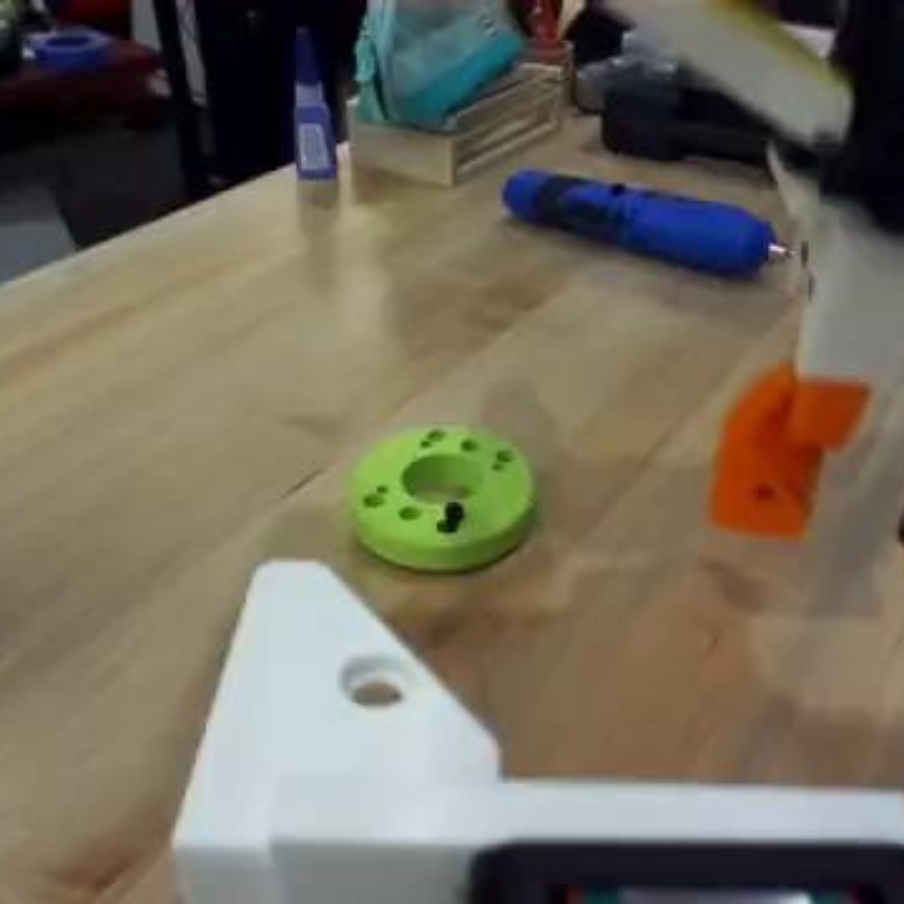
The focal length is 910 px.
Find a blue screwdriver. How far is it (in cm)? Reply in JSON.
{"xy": [694, 234], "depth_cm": 62.9}
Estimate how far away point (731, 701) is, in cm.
35.6
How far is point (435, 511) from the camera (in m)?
0.410
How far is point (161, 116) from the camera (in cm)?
296.5
